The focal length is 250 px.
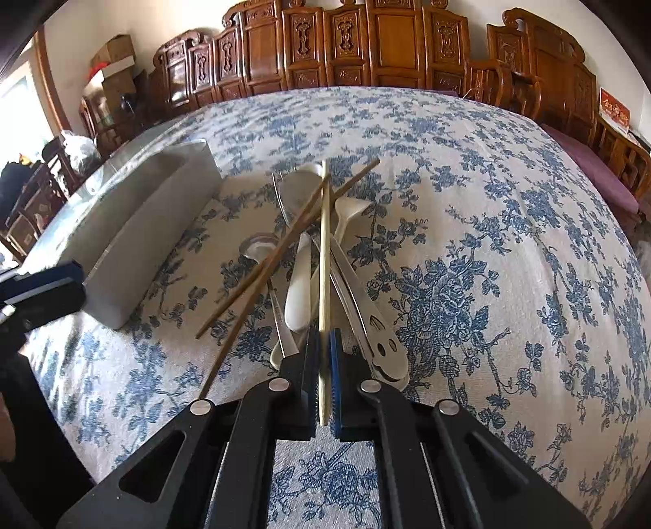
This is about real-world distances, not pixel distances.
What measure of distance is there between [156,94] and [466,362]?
7.330 ft

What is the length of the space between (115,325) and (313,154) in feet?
0.879

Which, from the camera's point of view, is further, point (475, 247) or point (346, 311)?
point (475, 247)

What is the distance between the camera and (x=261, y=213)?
0.692 feet

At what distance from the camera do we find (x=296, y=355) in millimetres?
99

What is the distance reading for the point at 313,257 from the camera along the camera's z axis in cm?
16.0

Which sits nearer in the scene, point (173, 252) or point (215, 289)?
point (215, 289)

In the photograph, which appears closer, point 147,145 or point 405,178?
point 405,178

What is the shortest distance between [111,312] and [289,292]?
146 millimetres

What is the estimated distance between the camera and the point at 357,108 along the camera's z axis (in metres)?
0.371

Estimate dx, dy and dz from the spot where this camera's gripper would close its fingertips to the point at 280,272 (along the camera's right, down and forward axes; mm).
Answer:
(-31, -38, 38)

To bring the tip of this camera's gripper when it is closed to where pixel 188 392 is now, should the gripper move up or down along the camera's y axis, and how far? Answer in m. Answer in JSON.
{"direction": "down", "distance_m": 0.034}

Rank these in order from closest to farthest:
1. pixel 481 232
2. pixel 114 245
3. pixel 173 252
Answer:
pixel 114 245
pixel 481 232
pixel 173 252

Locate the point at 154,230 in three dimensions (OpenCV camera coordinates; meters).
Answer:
(-0.142, -0.037, 0.172)

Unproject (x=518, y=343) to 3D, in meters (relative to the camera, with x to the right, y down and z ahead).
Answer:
(0.118, 0.042, 0.113)

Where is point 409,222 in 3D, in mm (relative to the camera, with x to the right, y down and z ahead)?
(66, -40, 182)

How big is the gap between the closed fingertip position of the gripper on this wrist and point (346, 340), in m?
0.011

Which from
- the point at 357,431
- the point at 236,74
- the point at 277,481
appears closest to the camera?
the point at 357,431

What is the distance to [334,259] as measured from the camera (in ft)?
0.498

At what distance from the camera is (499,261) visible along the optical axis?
0.494 ft

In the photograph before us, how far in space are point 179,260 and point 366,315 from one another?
0.162 m

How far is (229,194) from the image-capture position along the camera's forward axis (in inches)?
9.42

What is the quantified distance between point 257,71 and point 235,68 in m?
0.160

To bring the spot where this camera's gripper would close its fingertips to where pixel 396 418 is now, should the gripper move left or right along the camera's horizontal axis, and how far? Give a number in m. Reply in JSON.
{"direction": "right", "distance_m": 0.020}

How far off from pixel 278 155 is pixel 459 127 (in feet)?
0.937

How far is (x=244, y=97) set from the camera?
1.136m

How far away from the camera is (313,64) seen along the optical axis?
3.058 feet
